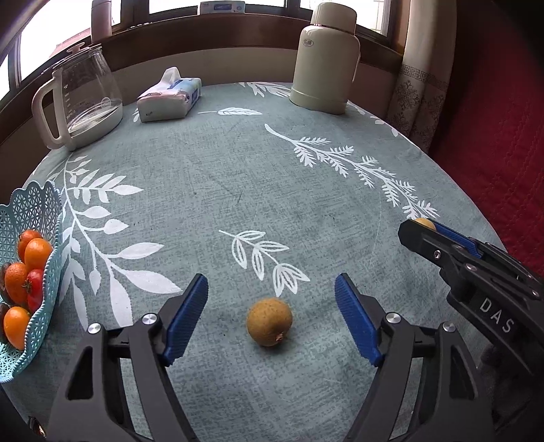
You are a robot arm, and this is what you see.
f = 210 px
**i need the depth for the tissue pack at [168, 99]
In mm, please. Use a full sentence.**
Seen from the camera, the tissue pack at [168, 99] lies at a depth of 272 mm.

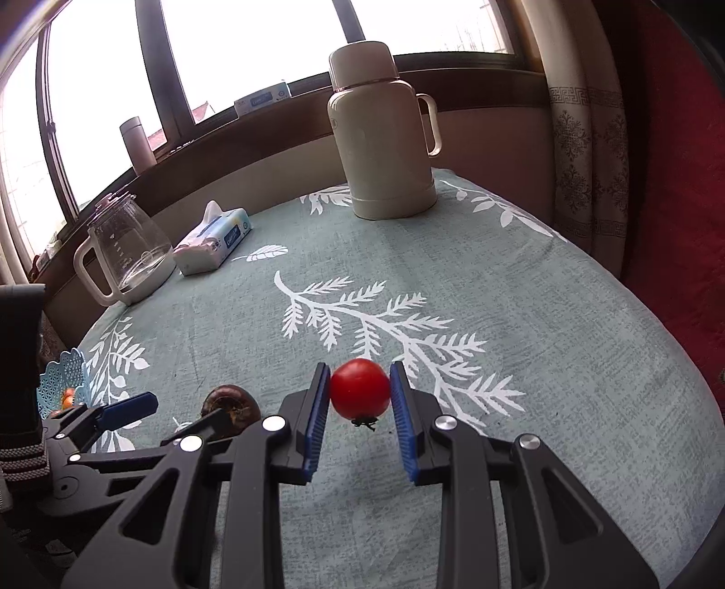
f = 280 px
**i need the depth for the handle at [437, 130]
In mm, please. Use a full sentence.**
Seen from the camera, the handle at [437, 130] lies at a depth of 344 mm.

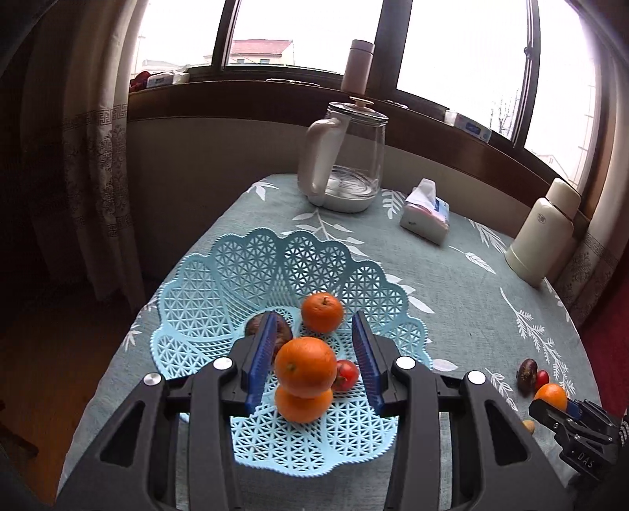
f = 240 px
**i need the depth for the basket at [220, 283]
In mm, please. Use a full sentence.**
Seen from the camera, the basket at [220, 283] lies at a depth of 210 mm.

